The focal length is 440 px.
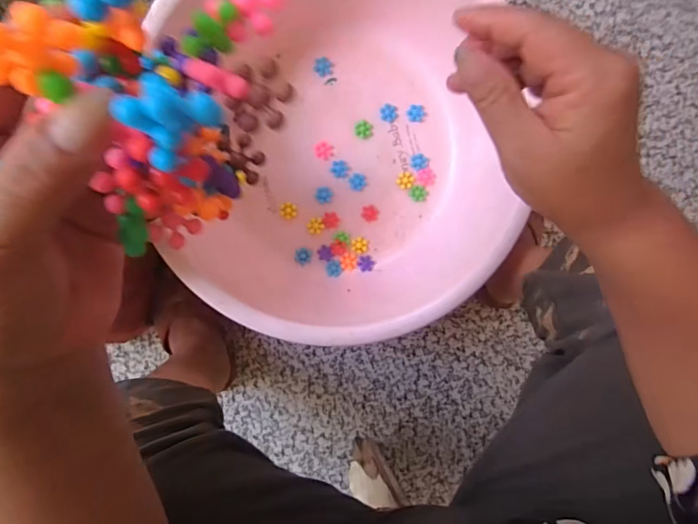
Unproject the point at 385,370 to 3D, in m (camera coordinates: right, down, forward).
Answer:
(0.061, 0.181, 0.738)

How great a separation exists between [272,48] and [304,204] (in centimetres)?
23.5

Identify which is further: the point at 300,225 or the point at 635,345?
the point at 300,225

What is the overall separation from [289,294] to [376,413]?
10.04 inches

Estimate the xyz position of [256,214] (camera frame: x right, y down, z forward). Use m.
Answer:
(-0.141, -0.072, 0.678)

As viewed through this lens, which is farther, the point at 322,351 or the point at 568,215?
the point at 322,351

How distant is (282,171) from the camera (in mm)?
685

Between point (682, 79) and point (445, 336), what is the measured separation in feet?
1.888

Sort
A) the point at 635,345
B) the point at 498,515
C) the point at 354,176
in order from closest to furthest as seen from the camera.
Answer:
the point at 635,345
the point at 498,515
the point at 354,176

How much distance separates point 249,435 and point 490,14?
2.316ft

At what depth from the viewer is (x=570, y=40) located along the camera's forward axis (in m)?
0.196

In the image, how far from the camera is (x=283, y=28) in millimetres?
653

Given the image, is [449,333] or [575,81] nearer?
[575,81]

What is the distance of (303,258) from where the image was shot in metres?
0.700

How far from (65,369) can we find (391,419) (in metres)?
0.643

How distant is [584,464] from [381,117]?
52.1 centimetres

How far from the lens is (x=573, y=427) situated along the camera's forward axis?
1.246 ft

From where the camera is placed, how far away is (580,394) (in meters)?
0.383

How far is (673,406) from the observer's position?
10.12 inches

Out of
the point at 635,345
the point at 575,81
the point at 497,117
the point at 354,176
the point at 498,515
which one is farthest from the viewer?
the point at 354,176

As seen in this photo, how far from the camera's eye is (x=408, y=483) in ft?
2.520

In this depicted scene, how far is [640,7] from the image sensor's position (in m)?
0.709

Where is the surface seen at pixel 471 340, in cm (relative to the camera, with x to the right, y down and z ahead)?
(20.5, 13.1, 74.5)
